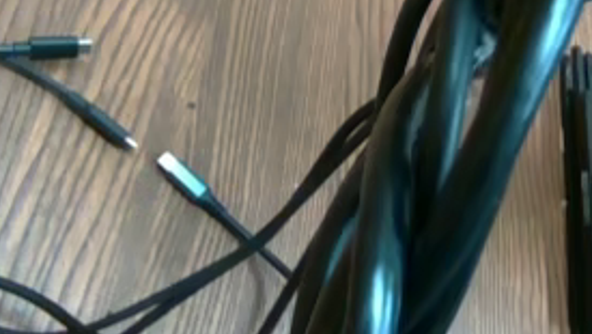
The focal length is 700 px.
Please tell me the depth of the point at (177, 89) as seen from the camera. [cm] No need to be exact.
Roughly 39 cm.
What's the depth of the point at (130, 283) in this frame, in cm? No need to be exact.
Roughly 34 cm.
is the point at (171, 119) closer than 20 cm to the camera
No.
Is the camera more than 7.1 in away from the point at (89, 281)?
Yes.
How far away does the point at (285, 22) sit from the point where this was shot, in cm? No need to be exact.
Roughly 45 cm.
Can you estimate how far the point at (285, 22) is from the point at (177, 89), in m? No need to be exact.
Roughly 0.10 m.
